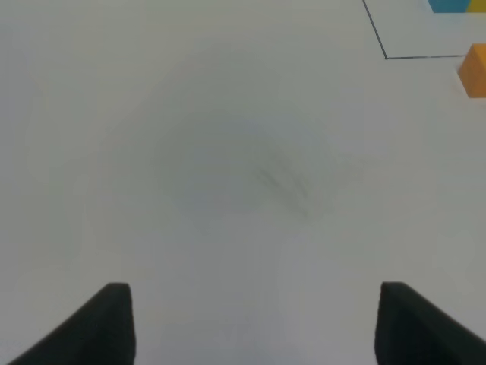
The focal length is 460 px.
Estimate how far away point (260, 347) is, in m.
0.341
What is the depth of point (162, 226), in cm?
39.7
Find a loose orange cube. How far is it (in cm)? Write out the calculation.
Pixel: (474, 70)
Endpoints: (471, 46), (471, 97)
Size in the image = 97 - 46 = 51 px
Physical size ~ 5.4 cm
Distance = focal length * physical size / size in the image = 460 * 5.4 / 51 = 48.7 cm
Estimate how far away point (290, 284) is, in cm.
37.0
